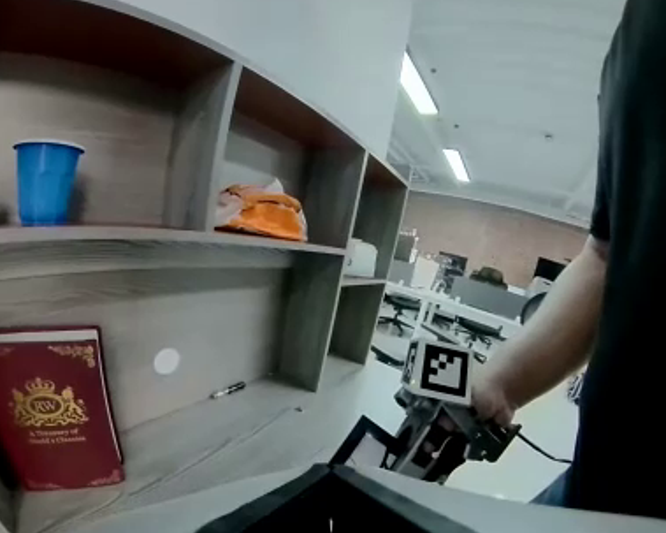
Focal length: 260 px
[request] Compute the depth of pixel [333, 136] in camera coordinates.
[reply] 0.494 m, roughly.
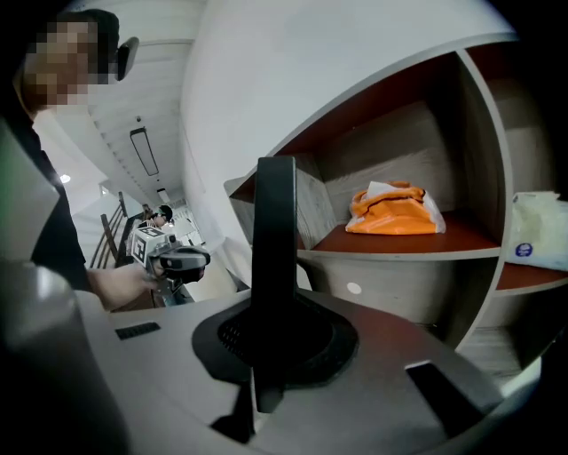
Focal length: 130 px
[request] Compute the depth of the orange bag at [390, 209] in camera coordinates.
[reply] 0.188 m, roughly.
